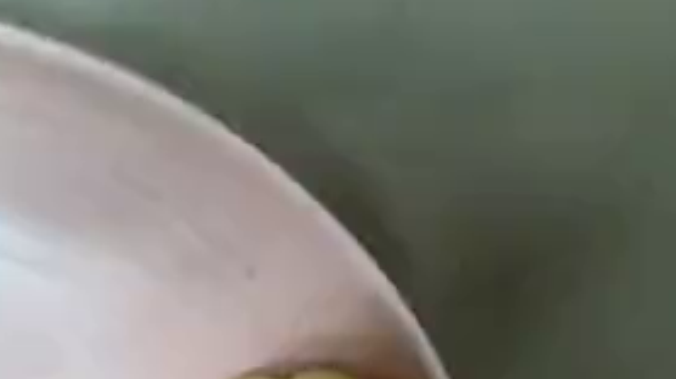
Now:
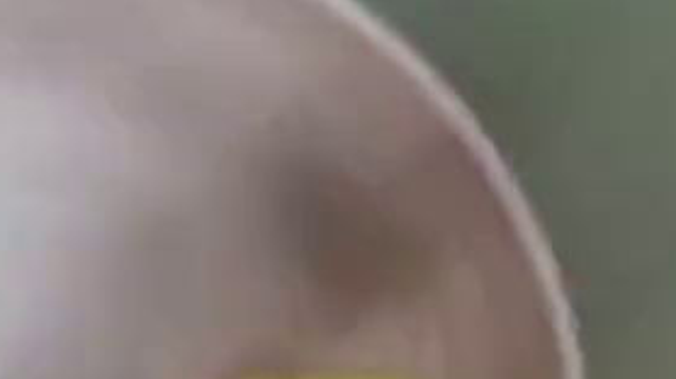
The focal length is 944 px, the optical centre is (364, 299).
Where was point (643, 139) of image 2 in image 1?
[628, 349]
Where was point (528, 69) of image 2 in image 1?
[512, 261]
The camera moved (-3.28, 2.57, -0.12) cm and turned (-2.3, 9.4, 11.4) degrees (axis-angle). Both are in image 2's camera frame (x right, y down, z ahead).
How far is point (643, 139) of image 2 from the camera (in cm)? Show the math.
Same point in image 1: (628, 349)
Lens distortion: small
Without the rotation = (628, 349) rotated by (2.3, -9.4, -11.4) degrees = (469, 274)
Parallax in x = 469 - 643 = -174 px
Pixels from centre = 469 - 364 = 105 px
Depth = (focal length * move right - pixels from centre * move ahead) / parallax = (944 * (-3.28) - 105 * (-0.12)) / (-174) = (-3096.32 - (-12.6)) / (-174) = -3083.72 / (-174) = 17.7 cm
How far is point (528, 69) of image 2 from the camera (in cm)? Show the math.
Same point in image 1: (512, 261)
Lens distortion: small
Without the rotation = (512, 261) rotated by (2.3, -9.4, -11.4) degrees = (343, 211)
Parallax in x = 343 - 528 = -185 px
Pixels from centre = 343 - 364 = -21 px
Depth = (focal length * move right - pixels from centre * move ahead) / parallax = (944 * (-3.28) - (-21) * (-0.12)) / (-185) = (-3096.32 - 2.52) / (-185) = -3098.84 / (-185) = 16.8 cm
